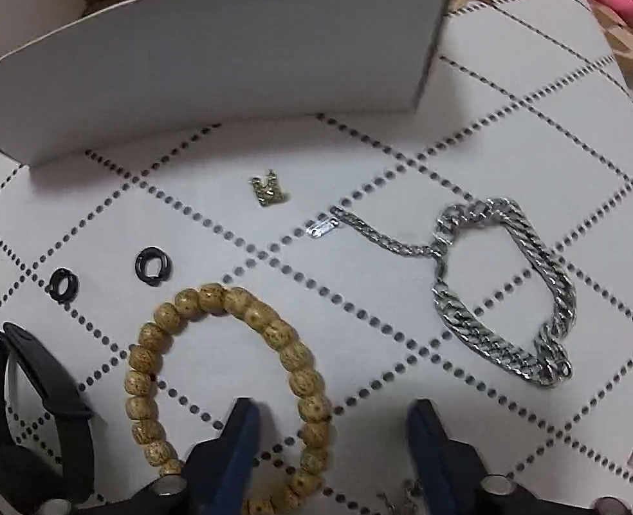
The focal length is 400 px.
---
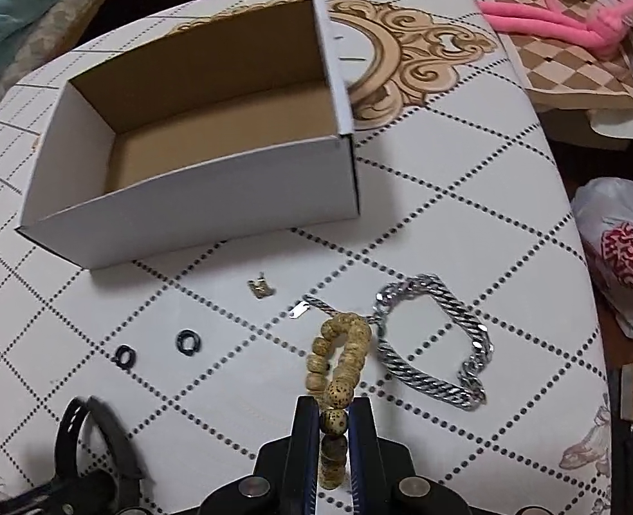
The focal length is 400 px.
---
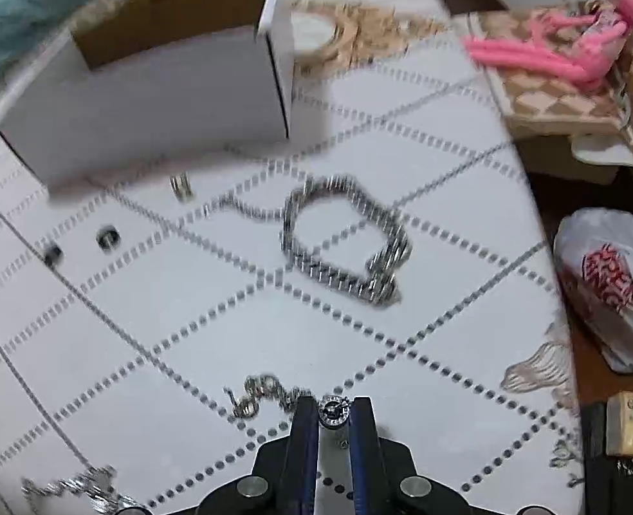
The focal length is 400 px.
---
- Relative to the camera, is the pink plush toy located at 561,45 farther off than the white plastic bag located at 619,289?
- yes
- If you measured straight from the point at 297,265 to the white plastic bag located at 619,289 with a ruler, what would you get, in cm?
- approximately 48.4 centimeters
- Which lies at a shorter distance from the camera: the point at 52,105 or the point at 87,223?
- the point at 52,105
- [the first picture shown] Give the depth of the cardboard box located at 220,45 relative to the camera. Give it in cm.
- approximately 10.4 centimeters
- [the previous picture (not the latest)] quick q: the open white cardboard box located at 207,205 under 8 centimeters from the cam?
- no
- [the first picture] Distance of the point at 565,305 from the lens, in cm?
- approximately 12.3 centimeters
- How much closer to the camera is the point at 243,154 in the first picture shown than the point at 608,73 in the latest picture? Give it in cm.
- 42.2 centimeters
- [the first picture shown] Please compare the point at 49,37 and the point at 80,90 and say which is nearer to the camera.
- the point at 49,37
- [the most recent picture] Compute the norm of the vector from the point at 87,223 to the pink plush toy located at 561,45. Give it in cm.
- approximately 92.5 centimeters
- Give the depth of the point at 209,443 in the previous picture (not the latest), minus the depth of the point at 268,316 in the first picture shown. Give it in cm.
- 5.4 centimeters
